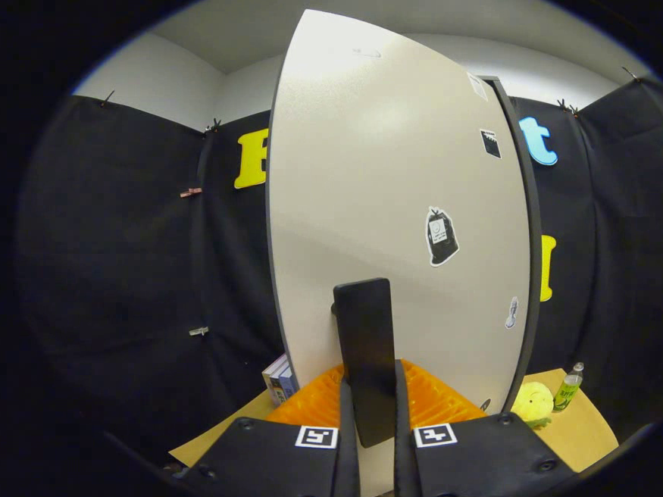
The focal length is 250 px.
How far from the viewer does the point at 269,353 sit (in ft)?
3.38

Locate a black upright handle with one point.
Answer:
(363, 330)

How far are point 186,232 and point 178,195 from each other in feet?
0.69

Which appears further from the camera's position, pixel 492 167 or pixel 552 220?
pixel 552 220

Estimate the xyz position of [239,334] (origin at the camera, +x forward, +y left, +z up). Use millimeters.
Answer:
(1050, 450, -448)

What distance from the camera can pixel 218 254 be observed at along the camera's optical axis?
1073 mm

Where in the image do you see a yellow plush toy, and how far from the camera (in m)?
(533, 403), 0.382 m

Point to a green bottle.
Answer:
(569,388)

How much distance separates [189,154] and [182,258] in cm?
60.1

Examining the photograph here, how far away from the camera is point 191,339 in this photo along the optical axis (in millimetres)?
952

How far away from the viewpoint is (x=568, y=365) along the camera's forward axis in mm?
670

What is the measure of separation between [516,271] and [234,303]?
1085mm

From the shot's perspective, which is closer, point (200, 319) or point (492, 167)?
point (492, 167)

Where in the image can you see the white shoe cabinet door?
(386, 173)

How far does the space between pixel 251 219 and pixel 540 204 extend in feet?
4.03

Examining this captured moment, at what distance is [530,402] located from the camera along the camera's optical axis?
1.283 ft

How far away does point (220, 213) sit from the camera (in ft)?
3.53

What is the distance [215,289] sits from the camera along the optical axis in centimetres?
106.2

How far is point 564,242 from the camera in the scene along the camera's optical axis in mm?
701

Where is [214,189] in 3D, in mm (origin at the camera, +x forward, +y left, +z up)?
(1098, 587, 327)
